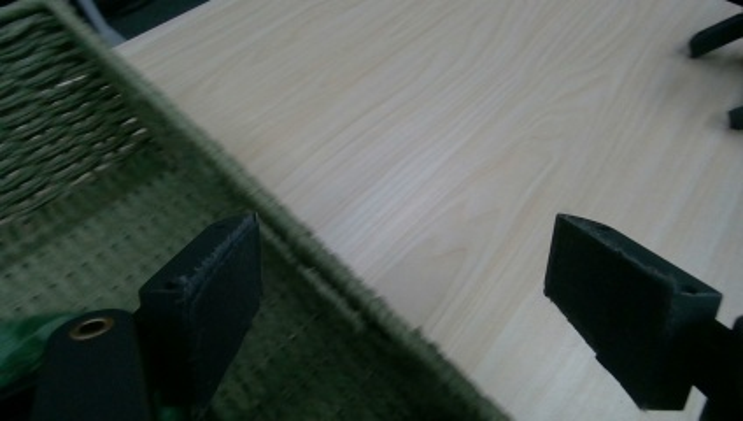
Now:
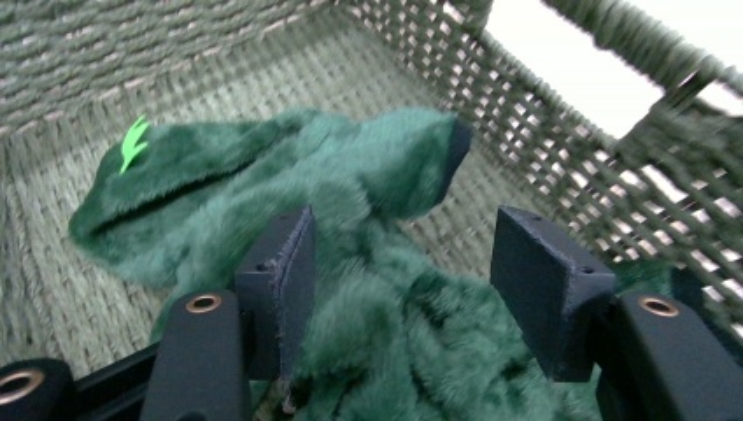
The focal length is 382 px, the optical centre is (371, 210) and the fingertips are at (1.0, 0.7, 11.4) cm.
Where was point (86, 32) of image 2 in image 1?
out of view
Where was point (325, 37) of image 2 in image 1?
[137, 184]
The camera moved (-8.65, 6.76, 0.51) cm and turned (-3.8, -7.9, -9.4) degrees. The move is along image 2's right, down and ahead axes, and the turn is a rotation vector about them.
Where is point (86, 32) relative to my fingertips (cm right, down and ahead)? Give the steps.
Same point in image 1: out of view, so can't triangulate
Depth by eye ≈ 22.1 cm
Right of the camera ≈ -16.7 cm
Down from the camera ≈ -10.4 cm
Offset = (right, down, depth) - fingertips = (-16.7, -10.4, 22.1) - (1.0, 0.7, 11.4) = (-17.7, -11.1, 10.7) cm
Would the fingertips close on that exact spot? no
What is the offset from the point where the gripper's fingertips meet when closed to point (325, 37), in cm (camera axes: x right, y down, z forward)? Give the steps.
Same point in image 1: (137, 184)
Lens distortion: small
Without the rotation = (137, 184) rotated by (3.8, 7.9, 9.4) degrees = (211, 130)
Parallax in x = 211 - 325 = -114 px
Pixels from centre = 211 - 371 = -160 px
Depth = (focal length × move right - pixels from centre × move ahead) / parallax = (382 × (-8.65) - (-160) × 0.51) / (-114) = (-3304.3 - (-81.6)) / (-114) = -3222.7 / (-114) = 28.3 cm
Right of the camera ≈ -3.5 cm
Down from the camera ≈ -12.9 cm
Offset = (right, down, depth) - fingertips = (-3.5, -12.9, 28.3) - (1.0, 0.7, 11.4) = (-4.5, -13.6, 16.9) cm
Would the fingertips close on that exact spot? no
